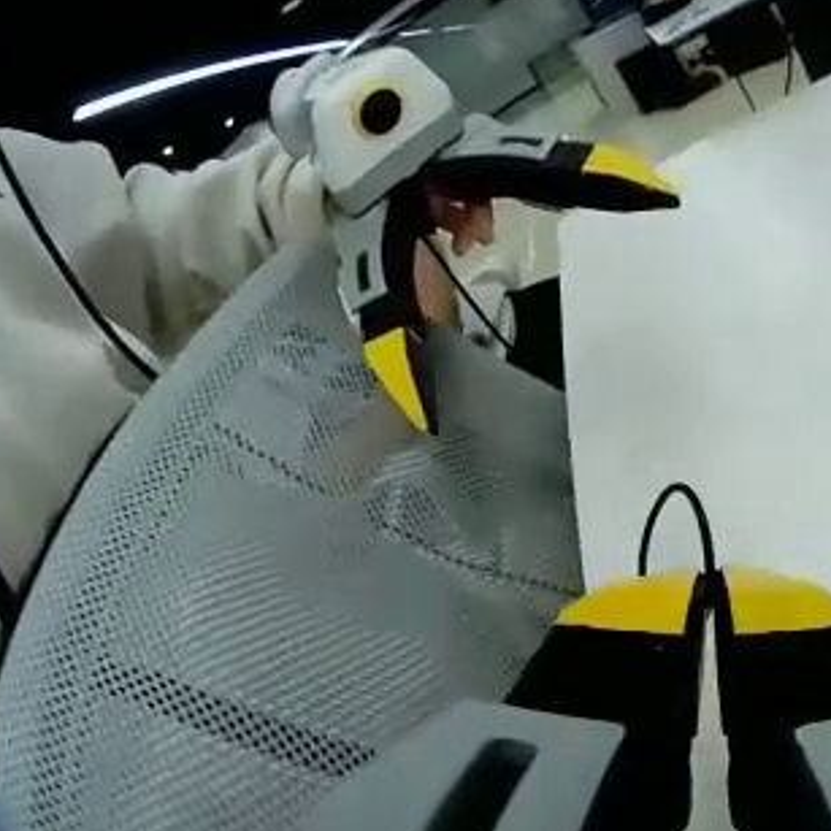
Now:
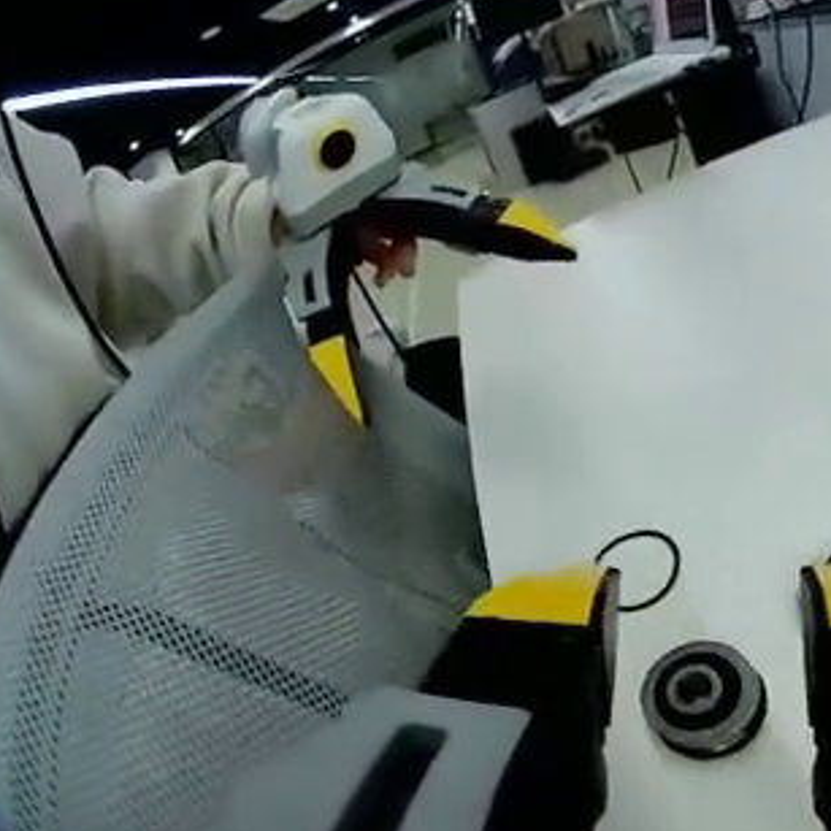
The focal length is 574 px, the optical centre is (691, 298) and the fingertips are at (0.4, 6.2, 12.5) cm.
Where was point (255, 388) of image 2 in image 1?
[302, 388]
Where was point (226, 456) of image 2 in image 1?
[269, 465]
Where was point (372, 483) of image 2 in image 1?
[448, 472]
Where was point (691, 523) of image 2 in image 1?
[819, 492]
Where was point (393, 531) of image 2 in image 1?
[477, 520]
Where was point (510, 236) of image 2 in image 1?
[598, 184]
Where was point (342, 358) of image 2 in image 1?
[400, 353]
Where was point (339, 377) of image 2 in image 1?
[395, 376]
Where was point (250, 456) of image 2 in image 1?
[300, 460]
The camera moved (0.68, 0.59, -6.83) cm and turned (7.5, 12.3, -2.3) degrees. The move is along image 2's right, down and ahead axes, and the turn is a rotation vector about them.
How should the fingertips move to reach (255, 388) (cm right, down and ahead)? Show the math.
Same point in image 1: (302, 388)
Lens distortion: too large to triangulate
Estimated depth ≈ 23.2 cm
Right of the camera ≈ -22.6 cm
Down from the camera ≈ 4.7 cm
From the fingertips = (right, down, depth) - fingertips = (-22.6, 4.7, 23.2) - (0.4, 6.2, 12.5) = (-23.0, -1.5, 10.7) cm
If I closed now, would that point be between the fingertips? no
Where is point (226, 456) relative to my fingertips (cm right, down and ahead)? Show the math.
Same point in image 1: (269, 465)
Lens distortion: noticeable, but triangulation still works here
Without the rotation = (269, 465) rotated by (-7.5, -12.3, 2.3) degrees = (-5, 575)
Disparity in x = -5 - 226 = -231 px
Pixels from centre = -5 - 691 = -696 px
Depth = (focal length * move right - pixels from centre * move ahead) / disparity = (574 * 0.68 - (-696) * (-6.83)) / (-231) = (390.32 - 4753.68) / (-231) = -4363.36 / (-231) = 18.9 cm
Right of the camera ≈ -21.1 cm
Down from the camera ≈ 7.2 cm
From the fingertips = (right, down, depth) - fingertips = (-21.1, 7.2, 18.9) - (0.4, 6.2, 12.5) = (-21.5, 1.0, 6.4) cm
If I closed now, would that point be between the fingertips? no
